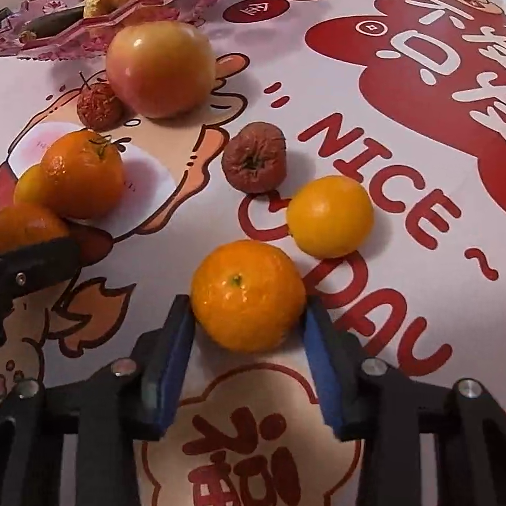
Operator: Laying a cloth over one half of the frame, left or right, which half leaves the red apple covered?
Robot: Left
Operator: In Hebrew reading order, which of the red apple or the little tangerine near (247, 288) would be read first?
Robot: The little tangerine
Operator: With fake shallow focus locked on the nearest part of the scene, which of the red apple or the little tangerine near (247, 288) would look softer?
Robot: The red apple
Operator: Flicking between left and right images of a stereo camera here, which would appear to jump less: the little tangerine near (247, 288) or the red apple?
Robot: The red apple
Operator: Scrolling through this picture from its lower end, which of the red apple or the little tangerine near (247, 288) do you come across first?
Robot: The little tangerine
